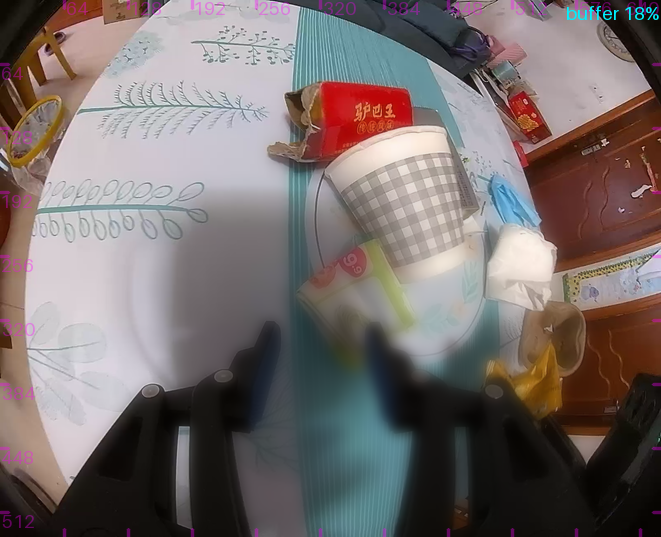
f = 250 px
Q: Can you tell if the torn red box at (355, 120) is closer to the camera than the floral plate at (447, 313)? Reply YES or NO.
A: YES
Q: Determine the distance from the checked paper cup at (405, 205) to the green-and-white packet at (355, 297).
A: 57 millimeters
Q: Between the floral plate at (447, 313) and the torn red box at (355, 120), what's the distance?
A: 160 millimeters
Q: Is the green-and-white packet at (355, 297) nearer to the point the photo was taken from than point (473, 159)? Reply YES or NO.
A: YES
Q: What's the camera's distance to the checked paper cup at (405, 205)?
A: 131 millimeters
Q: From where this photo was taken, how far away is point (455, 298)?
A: 196 millimeters
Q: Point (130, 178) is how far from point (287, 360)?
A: 144 millimeters
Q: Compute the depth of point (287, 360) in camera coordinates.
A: 133 millimeters
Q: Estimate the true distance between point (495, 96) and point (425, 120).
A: 1732 millimeters
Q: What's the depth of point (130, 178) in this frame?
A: 115 millimeters
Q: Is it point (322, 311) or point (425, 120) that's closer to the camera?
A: Point (322, 311)
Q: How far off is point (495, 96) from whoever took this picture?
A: 1162 millimeters
